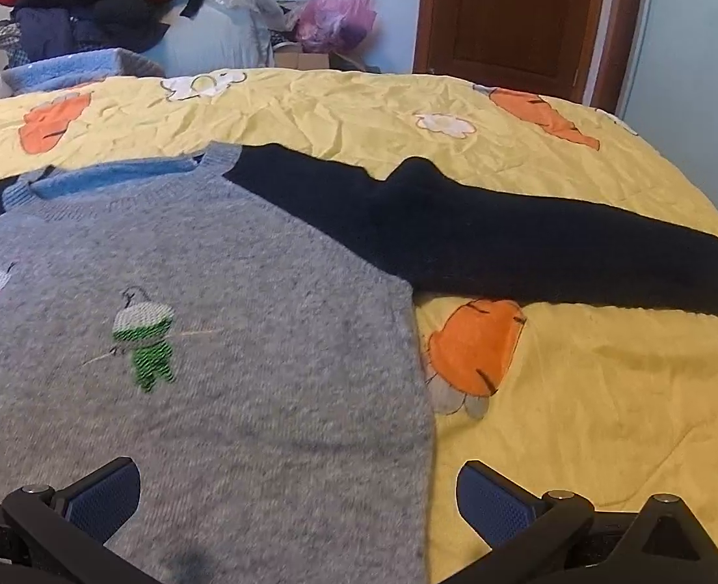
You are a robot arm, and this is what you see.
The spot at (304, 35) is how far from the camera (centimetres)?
173.3

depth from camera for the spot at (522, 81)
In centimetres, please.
215.9

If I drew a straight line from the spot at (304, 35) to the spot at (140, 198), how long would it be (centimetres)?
169.0

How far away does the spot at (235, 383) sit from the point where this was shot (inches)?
8.5

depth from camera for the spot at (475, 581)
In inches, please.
2.3

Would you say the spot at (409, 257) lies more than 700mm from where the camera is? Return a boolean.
False

